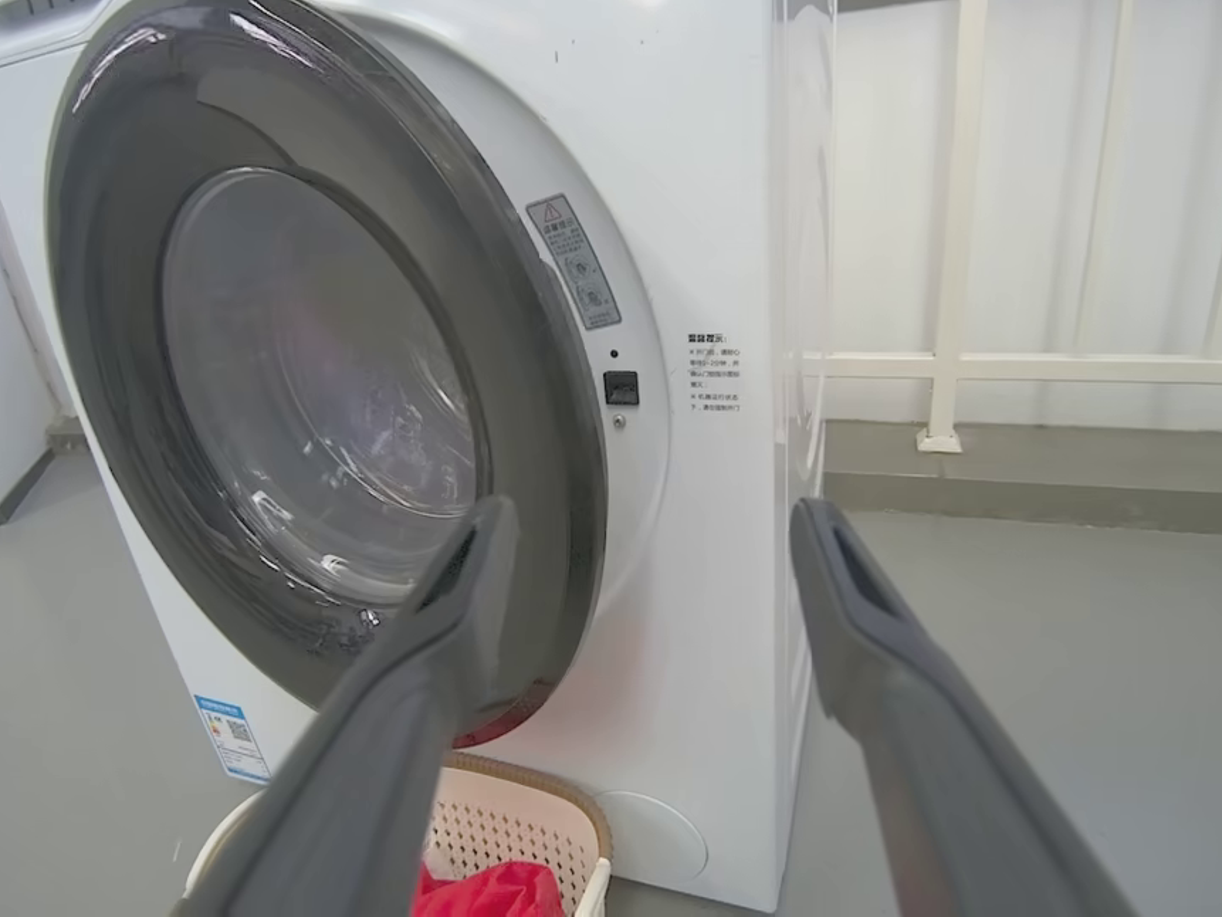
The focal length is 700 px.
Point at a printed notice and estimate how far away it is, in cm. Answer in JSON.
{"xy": [716, 358], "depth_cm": 40.0}
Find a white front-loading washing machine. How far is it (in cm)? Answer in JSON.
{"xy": [406, 134], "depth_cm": 33.7}
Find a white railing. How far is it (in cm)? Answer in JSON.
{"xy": [948, 365], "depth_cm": 123.4}
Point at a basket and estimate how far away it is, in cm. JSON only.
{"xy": [513, 815], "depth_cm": 59.4}
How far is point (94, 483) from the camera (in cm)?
174.4
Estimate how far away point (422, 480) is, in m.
0.554
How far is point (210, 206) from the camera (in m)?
0.470
